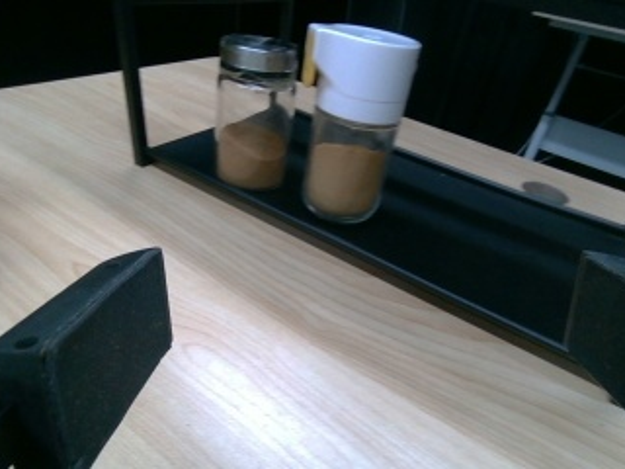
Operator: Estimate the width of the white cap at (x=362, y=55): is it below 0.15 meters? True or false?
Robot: True.
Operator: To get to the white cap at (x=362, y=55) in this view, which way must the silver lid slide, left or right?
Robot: Right.
